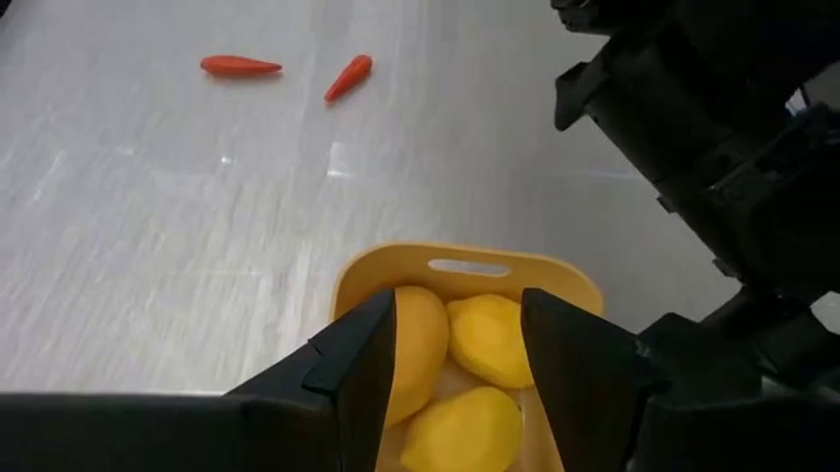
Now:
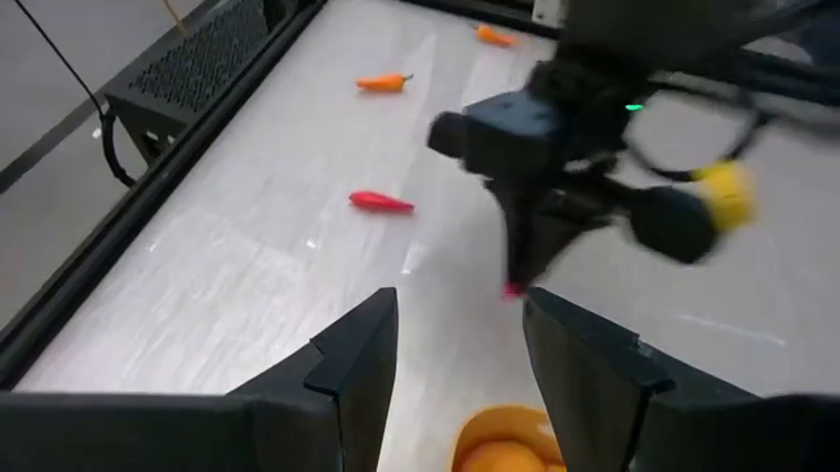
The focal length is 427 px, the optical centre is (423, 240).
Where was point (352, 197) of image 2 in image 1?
[204, 64]
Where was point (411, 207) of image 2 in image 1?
[278, 68]
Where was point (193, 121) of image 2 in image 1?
out of view
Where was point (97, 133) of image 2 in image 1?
out of view
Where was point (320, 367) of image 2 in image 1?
on the gripper
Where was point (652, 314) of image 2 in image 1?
[550, 146]
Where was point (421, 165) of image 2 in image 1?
[286, 20]
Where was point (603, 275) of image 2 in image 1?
[499, 115]
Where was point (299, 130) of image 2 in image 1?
out of view
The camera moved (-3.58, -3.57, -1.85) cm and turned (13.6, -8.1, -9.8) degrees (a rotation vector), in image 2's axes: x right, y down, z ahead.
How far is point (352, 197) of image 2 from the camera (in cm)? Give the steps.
In image 1: (204, 64)
Lens distortion: small
Without the rotation = (204, 64) rotated by (-13.6, 8.1, 9.8) degrees = (308, 155)
Shift in x = 308 - 352 = -44 px
Pixels from centre = 308 - 423 = -115 px
Depth = (focal length * move right - pixels from centre * move ahead) / shift = (427 * (-3.58) - (-115) * (-1.85)) / (-44) = (-1528.66 - 212.75) / (-44) = -1741.41 / (-44) = 39.6 cm
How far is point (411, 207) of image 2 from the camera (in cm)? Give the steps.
In image 1: (278, 68)
Lens distortion: small
Without the rotation = (278, 68) rotated by (-13.6, 8.1, 9.8) degrees = (370, 166)
Shift in x = 370 - 411 = -41 px
Pixels from centre = 370 - 423 = -53 px
Depth = (focal length * move right - pixels from centre * move ahead) / shift = (427 * (-3.58) - (-53) * (-1.85)) / (-41) = (-1528.66 - 98.05) / (-41) = -1626.71 / (-41) = 39.7 cm
